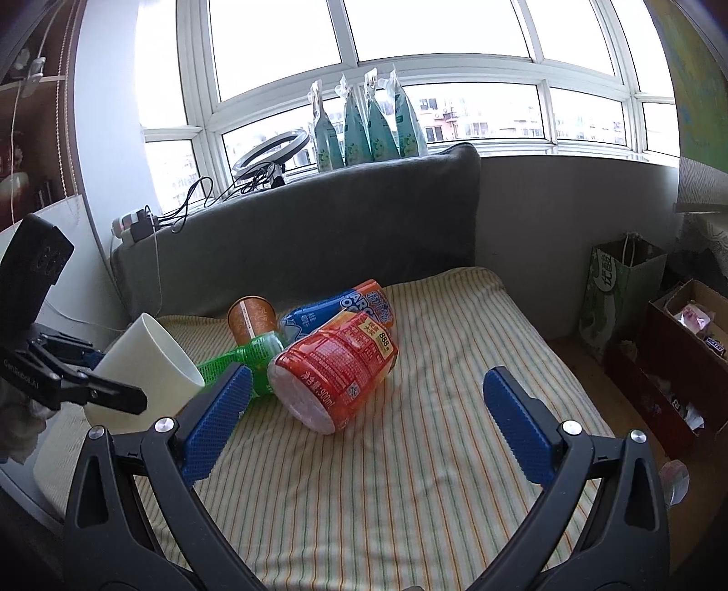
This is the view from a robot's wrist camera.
Find the distance between the grey headboard at (319,232) and the camera. Use millimeters. Digits only.
460
The orange can at (251,318) is how far from the camera (millimeters)? Digits only.
337
Is the spot at (311,308) or the striped cover at (410,478) the nearer one?
striped cover at (410,478)
What distance is the red bottle at (337,368) from the camera at (millimeters)? Digits only.
209
Along the viewing direction, how far away is the spot at (237,132) (millimeters)? Digits only.
1089
depth from camera for the spot at (477,212)
Use millimeters. Digits only.
442
